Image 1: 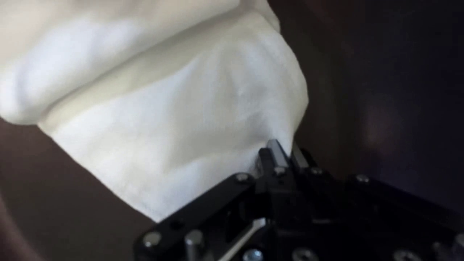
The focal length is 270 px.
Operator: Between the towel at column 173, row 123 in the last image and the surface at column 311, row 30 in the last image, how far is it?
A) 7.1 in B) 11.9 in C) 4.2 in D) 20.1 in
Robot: C)
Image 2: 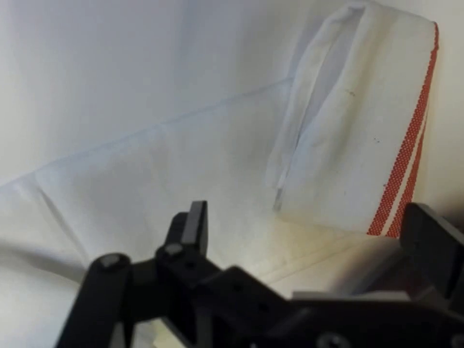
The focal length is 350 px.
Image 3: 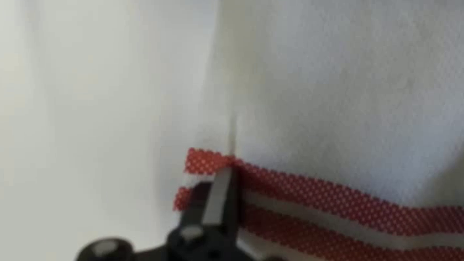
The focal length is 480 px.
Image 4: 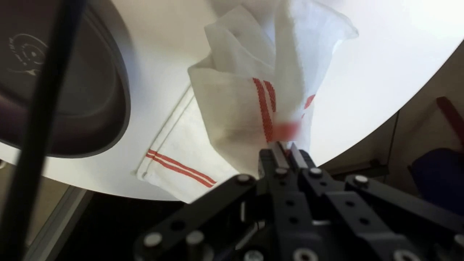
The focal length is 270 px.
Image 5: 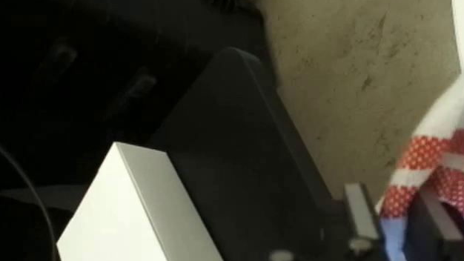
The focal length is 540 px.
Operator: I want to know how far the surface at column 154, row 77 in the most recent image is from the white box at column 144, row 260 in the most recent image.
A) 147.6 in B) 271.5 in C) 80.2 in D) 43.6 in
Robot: D)
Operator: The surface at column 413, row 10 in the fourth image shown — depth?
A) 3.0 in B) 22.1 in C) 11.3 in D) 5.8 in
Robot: C)
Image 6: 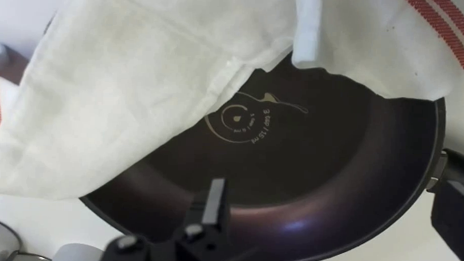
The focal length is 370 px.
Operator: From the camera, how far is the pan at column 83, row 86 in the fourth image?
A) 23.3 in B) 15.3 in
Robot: B)
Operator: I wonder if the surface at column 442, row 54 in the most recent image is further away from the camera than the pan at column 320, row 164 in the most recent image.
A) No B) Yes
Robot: A)
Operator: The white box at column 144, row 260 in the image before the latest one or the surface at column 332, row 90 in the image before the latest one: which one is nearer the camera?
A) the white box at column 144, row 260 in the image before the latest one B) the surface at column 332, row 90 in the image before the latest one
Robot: A)
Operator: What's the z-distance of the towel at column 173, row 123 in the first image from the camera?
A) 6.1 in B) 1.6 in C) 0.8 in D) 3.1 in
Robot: A)
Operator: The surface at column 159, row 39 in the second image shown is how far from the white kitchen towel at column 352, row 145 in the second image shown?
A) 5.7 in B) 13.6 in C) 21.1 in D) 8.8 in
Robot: A)
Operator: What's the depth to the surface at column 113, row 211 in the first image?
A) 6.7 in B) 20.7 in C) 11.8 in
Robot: A)
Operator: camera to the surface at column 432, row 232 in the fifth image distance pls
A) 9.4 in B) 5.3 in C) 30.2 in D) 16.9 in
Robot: B)
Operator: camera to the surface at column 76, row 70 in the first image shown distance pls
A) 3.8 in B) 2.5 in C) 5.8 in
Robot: C)
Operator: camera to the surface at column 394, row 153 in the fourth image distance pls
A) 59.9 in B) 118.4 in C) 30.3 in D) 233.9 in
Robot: A)
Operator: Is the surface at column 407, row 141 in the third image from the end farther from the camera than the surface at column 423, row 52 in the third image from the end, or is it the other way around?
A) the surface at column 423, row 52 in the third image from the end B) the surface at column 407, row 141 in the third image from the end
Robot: B)
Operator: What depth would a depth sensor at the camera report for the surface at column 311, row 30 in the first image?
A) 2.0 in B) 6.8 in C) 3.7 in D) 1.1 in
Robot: B)
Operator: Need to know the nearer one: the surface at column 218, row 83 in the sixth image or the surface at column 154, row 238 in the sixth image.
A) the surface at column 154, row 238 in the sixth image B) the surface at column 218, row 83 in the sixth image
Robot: B)
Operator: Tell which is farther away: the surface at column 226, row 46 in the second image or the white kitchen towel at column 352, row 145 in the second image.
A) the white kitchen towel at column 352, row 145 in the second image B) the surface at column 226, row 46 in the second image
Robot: A)
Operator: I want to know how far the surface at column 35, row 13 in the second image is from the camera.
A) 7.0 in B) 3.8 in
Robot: A)
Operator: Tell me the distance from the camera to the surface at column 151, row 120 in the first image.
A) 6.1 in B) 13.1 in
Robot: A)
